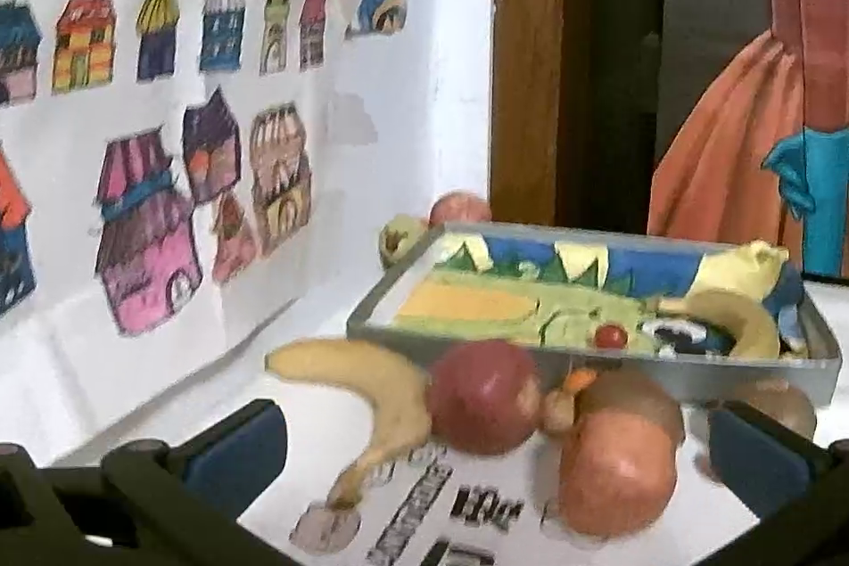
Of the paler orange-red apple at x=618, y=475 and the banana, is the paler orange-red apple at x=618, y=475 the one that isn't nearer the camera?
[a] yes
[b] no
b
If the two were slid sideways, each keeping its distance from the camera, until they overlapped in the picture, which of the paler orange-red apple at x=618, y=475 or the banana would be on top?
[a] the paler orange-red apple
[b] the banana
a
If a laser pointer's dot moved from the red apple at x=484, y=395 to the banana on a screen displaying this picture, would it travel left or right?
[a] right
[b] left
a
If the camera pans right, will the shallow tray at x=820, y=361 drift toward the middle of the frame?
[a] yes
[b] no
a
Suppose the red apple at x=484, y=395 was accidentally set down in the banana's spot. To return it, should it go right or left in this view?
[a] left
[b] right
a
